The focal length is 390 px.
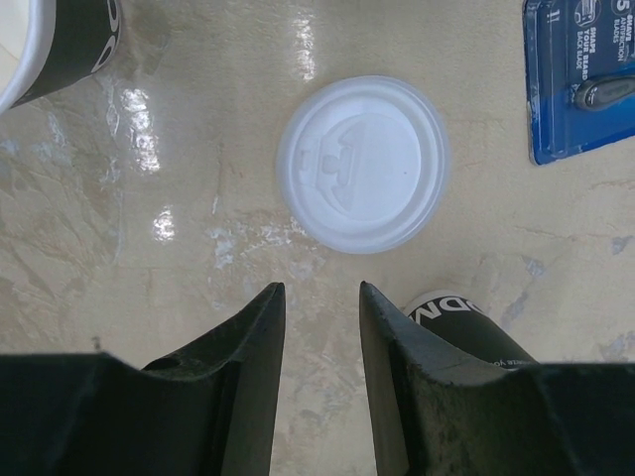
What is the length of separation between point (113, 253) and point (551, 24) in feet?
0.965

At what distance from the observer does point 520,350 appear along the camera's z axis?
0.756 ft

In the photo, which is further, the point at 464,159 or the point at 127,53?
the point at 464,159

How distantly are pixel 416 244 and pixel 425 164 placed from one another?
2.68 inches

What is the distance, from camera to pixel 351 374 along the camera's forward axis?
0.317 meters

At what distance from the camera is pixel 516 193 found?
26.6 cm

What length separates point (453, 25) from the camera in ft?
0.704

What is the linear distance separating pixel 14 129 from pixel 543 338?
0.400 metres

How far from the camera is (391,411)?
3.09 inches

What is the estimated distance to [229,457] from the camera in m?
0.069

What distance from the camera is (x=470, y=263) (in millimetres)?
286

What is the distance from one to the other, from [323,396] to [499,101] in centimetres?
25.4

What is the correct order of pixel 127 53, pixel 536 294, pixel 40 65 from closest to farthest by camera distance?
pixel 40 65, pixel 127 53, pixel 536 294

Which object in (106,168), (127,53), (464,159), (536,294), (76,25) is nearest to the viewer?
(76,25)

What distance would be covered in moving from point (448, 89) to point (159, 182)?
180 mm

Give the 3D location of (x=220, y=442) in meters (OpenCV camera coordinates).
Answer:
(-0.017, 0.032, 0.062)

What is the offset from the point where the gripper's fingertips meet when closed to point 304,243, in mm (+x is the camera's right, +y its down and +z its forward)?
(-13, -18, 111)

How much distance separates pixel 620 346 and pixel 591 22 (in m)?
0.279

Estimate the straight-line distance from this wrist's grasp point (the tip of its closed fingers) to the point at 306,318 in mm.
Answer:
143

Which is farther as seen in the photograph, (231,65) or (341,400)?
(341,400)

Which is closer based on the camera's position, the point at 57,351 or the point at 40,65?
the point at 40,65

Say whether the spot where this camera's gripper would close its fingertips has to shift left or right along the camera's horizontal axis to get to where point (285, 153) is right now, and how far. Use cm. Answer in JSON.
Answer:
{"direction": "left", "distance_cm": 2.0}

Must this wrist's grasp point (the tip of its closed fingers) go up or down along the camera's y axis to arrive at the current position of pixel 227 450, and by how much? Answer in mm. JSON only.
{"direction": "down", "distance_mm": 17}

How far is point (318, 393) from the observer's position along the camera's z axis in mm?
321

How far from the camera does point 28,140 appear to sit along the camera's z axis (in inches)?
8.26

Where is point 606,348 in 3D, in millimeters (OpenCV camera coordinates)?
(254, 94, 348)

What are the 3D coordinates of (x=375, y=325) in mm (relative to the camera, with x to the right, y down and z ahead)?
(13, 21, 102)
